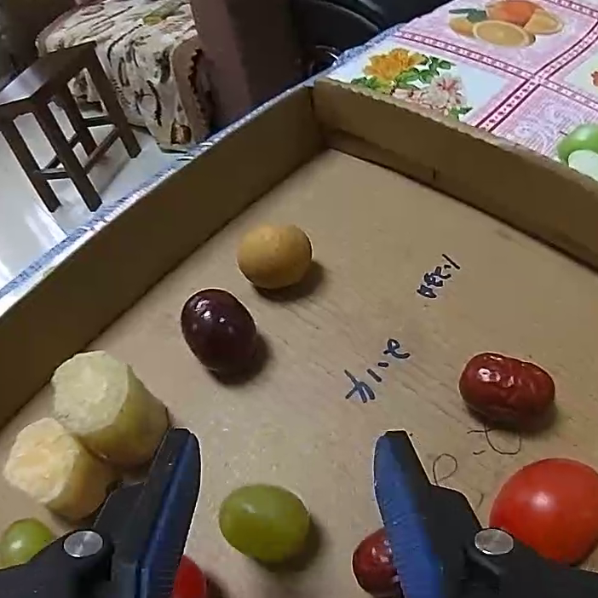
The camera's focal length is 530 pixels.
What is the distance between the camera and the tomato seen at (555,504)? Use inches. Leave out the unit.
4.5
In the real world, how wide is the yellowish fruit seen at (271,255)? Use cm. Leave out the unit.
2.8
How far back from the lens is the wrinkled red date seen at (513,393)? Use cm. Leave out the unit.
14.6
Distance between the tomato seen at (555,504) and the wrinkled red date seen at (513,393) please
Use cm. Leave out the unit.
4.0
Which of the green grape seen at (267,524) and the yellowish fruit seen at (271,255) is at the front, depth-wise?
green grape
